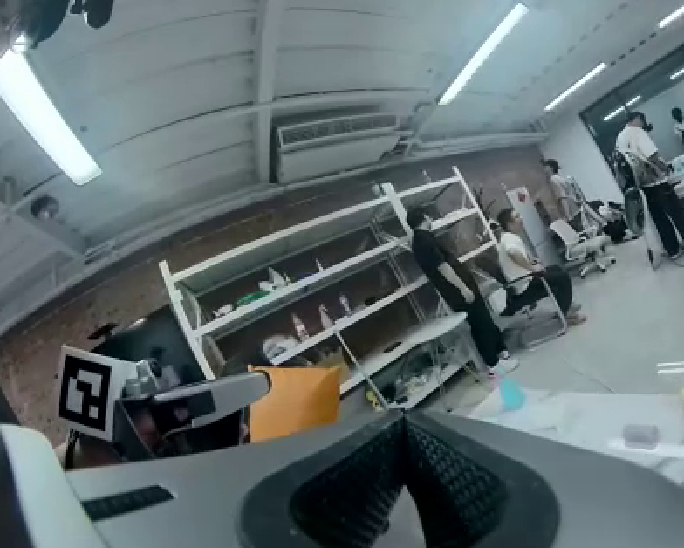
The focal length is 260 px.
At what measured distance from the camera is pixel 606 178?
325.3 cm

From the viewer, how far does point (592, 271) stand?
2.54 meters

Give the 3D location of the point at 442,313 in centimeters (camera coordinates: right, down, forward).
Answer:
(96.7, 38.4, 242.2)

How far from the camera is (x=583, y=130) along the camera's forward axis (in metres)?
3.36

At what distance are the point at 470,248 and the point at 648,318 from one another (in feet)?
7.58

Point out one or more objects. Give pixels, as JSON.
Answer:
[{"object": "grey block", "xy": [641, 437]}]

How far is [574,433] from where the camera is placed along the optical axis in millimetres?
502

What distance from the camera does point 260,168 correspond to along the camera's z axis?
2598 mm

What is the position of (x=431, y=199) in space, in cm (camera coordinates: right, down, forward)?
(112.3, -97.2, 320.2)

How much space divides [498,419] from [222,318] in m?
1.78

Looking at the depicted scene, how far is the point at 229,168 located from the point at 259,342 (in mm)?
1747

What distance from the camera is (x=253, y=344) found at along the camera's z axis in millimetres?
2434

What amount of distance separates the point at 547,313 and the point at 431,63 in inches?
116.82

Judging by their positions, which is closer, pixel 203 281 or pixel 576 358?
pixel 576 358

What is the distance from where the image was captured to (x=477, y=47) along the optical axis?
1.63 m

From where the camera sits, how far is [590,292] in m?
2.07

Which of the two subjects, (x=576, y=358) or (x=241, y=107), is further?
(x=241, y=107)
